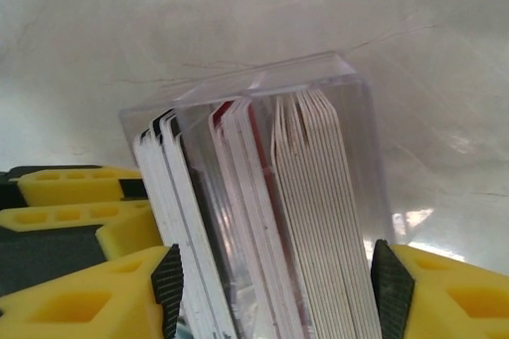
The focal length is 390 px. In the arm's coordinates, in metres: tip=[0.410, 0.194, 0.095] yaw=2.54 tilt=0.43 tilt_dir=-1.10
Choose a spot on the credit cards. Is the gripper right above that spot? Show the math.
Credit cards: at (300, 197)
Where the gripper would land: (302, 226)
Gap right in the picture ≈ -0.001 m
Gap up in the picture ≈ 0.009 m
Picture right, in the arm's axes = (cos(yaw), sin(yaw)) = (cos(2.54), sin(2.54)) = (-0.824, 0.566)
Picture up, in the arm's axes = (-sin(yaw), cos(yaw)) = (-0.566, -0.824)
Move = gap right × picture right + gap up × picture up = -0.001 × (-0.824, 0.566) + 0.009 × (-0.566, -0.824) = (-0.004, -0.008) m
Target = tip + move = (0.410, 0.194) + (-0.004, -0.008) = (0.406, 0.186) m
Length of the move = √((-0.004)² + (-0.008)²) = 0.009 m
Lined up (within 0.02 m)? 0.009 < 0.02, so yes
